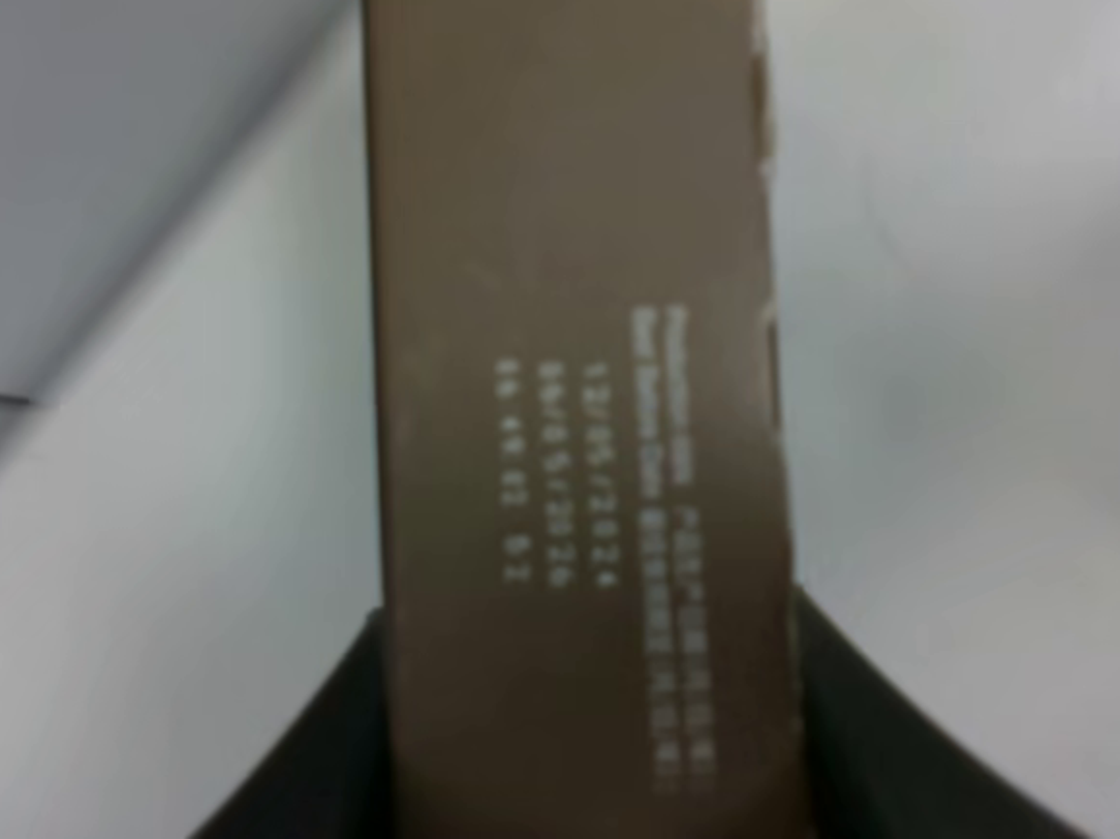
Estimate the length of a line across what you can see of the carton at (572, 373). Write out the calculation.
Real size ~ 3.1 cm
Edges: (375, 382), (778, 365)
Size in the image = sqrt((778 - 375)**2 + (382 - 365)**2) = 403 px
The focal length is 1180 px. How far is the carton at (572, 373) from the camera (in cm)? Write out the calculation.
Depth = focal length * real size / size in the image = 1180 * 3.1 / 403 = 9.1 cm
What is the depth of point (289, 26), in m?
0.208
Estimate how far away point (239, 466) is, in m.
0.217
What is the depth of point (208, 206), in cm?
22.5
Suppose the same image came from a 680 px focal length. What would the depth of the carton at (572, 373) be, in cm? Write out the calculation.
Depth = focal length * real size / size in the image = 680 * 3.1 / 403 = 5.2 cm
